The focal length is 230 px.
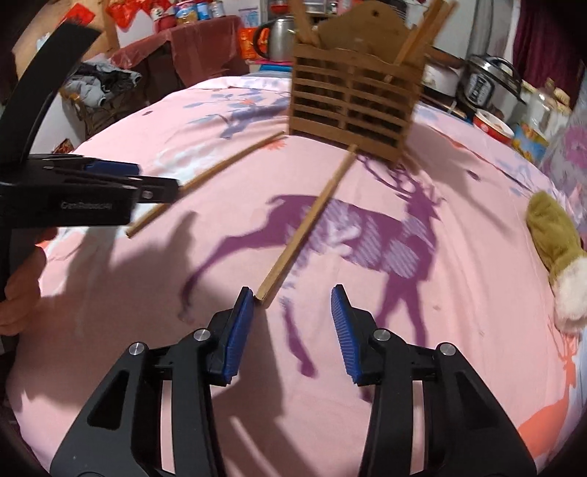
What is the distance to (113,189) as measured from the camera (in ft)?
0.28

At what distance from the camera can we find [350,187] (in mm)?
197

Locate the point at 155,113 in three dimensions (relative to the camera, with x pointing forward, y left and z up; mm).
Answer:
(344, 280, 245)

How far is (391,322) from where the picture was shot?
0.12m

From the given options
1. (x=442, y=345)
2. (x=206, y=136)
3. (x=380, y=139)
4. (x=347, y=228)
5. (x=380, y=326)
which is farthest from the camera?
(x=206, y=136)

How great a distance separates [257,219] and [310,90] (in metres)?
0.17

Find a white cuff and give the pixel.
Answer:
(572, 295)

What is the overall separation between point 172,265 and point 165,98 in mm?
510

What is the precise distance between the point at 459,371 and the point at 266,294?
0.353ft

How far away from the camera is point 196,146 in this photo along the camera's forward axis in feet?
0.78

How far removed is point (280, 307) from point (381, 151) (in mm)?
199

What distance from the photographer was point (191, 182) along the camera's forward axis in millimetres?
190

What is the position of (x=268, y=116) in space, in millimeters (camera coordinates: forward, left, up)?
(296, 38, 172)

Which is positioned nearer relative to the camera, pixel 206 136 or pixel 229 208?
pixel 229 208

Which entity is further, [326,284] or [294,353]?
[326,284]

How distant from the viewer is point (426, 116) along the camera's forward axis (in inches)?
14.17

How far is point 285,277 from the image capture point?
13.9 centimetres

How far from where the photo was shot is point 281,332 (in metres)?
0.12
